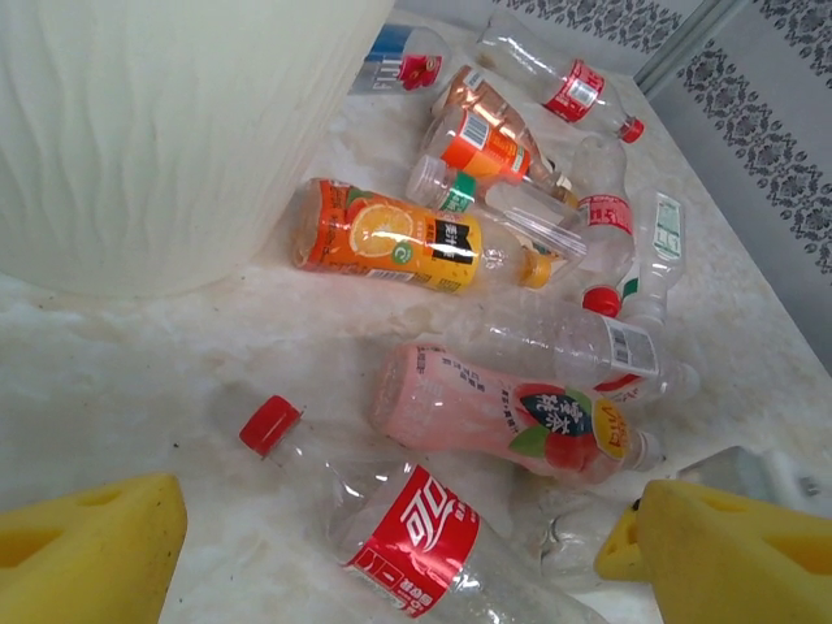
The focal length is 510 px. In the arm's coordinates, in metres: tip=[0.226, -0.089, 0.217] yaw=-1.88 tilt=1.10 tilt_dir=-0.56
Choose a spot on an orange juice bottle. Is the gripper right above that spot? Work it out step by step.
Orange juice bottle: pixel (391, 242)
Where the gripper would land: (220, 595)
Gap right in the image ≈ 0.061 m
Gap up in the image ≈ 0.210 m
Image right, in the arm's axes = (cos(yaw), sin(yaw)) = (cos(-1.88), sin(-1.88)) = (-0.304, -0.953)
Image up, in the arm's axes = (-sin(yaw), cos(yaw)) = (0.953, -0.304)
Move = gap right × image right + gap up × image up = 0.061 × (-0.304, -0.953) + 0.210 × (0.953, -0.304) = (0.182, -0.122) m
Goal = tip + move = (0.226, -0.089) + (0.182, -0.122) = (0.408, -0.211) m
Length of the move = √(0.182² + (-0.122)²) = 0.219 m
Lined up (within 0.02 m)? 0.219 ≥ 0.02, so no
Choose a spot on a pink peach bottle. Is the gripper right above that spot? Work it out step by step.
Pink peach bottle: pixel (501, 416)
Where the gripper would land: (220, 595)
Gap right in the image ≈ 0.134 m
Gap up in the image ≈ 0.099 m
Image right, in the arm's axes = (cos(yaw), sin(yaw)) = (cos(-1.88), sin(-1.88)) = (-0.304, -0.953)
Image up, in the arm's axes = (-sin(yaw), cos(yaw)) = (0.953, -0.304)
Move = gap right × image right + gap up × image up = 0.134 × (-0.304, -0.953) + 0.099 × (0.953, -0.304) = (0.054, -0.158) m
Goal = tip + move = (0.226, -0.089) + (0.054, -0.158) = (0.280, -0.247) m
Length of the move = √(0.054² + (-0.158)²) = 0.167 m
Lined up (within 0.02 m)? 0.167 ≥ 0.02, so no
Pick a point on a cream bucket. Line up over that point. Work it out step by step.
Cream bucket: pixel (170, 130)
Where the gripper would land: (220, 595)
Gap right in the image ≈ -0.071 m
Gap up in the image ≈ 0.141 m
Image right, in the arm's axes = (cos(yaw), sin(yaw)) = (cos(-1.88), sin(-1.88)) = (-0.304, -0.953)
Image up, in the arm's axes = (-sin(yaw), cos(yaw)) = (0.953, -0.304)
Move = gap right × image right + gap up × image up = -0.071 × (-0.304, -0.953) + 0.141 × (0.953, -0.304) = (0.156, 0.025) m
Goal = tip + move = (0.226, -0.089) + (0.156, 0.025) = (0.382, -0.064) m
Length of the move = √(0.156² + 0.025²) = 0.158 m
Lined up before the move (within 0.02 m)? 0.158 ≥ 0.02, so no
